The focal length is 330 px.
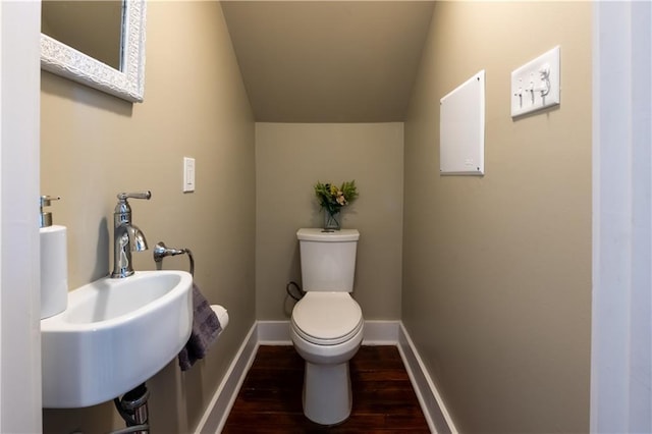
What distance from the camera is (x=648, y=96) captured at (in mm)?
344

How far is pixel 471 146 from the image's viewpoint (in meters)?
1.09

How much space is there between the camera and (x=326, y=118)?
2.11 meters

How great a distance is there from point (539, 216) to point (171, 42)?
1.18 metres

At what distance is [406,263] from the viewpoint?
207 centimetres

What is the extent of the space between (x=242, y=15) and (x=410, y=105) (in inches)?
40.4

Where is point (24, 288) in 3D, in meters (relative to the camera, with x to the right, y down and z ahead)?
(-0.34, 0.08, 0.37)

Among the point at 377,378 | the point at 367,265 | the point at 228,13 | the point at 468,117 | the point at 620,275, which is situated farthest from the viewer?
the point at 367,265

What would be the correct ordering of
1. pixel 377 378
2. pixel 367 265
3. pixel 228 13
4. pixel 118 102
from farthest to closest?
1. pixel 367 265
2. pixel 377 378
3. pixel 228 13
4. pixel 118 102

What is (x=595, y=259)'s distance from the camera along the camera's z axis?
15.4 inches

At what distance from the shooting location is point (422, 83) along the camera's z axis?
1.68 meters

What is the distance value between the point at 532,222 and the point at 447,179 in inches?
22.6

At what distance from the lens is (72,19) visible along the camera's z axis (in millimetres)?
697

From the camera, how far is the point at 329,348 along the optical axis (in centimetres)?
138

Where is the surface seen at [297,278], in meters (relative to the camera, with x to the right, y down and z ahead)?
(-0.19, 0.42, 2.23)

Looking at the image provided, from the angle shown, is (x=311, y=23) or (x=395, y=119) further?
(x=395, y=119)

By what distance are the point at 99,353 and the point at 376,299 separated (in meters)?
1.90

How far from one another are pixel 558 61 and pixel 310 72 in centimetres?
135

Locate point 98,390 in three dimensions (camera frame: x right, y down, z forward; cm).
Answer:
(-36, 27, 52)

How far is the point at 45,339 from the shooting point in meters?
0.51

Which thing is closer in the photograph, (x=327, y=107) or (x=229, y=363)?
(x=229, y=363)

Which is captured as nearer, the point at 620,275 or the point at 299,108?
the point at 620,275

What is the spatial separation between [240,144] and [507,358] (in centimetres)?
157
